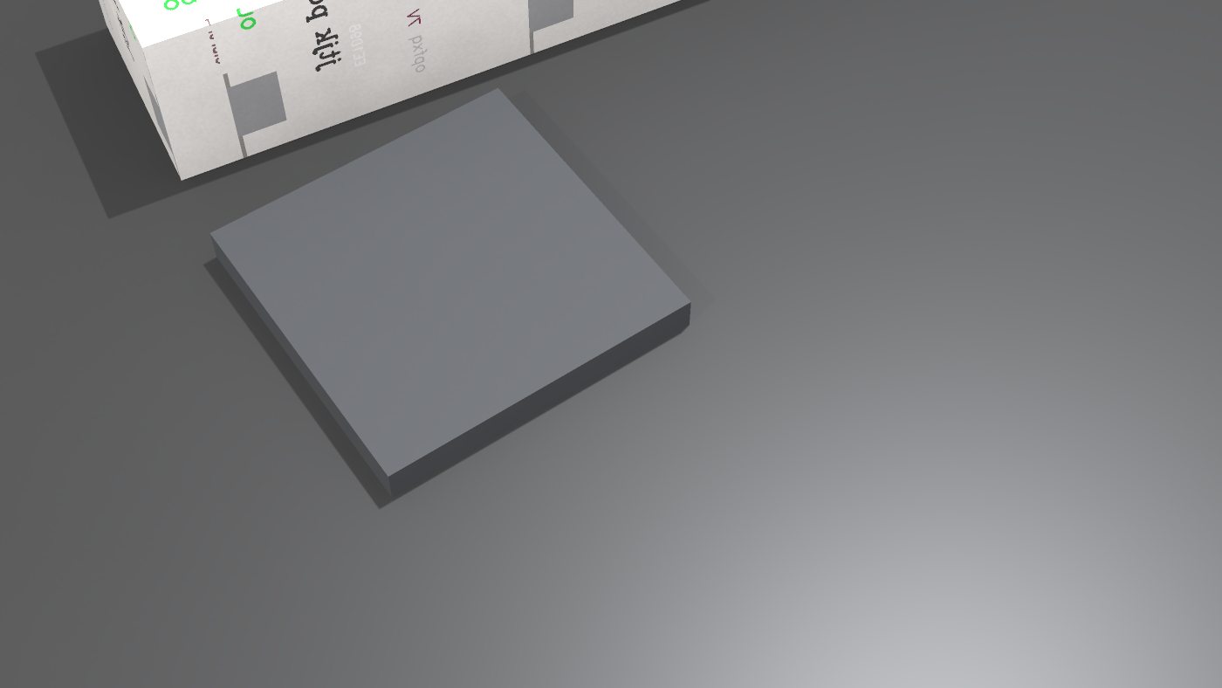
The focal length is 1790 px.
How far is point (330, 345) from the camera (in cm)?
32.3
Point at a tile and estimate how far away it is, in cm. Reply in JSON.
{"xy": [449, 287], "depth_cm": 33.0}
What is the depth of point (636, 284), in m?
0.33
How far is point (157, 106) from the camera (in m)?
0.34
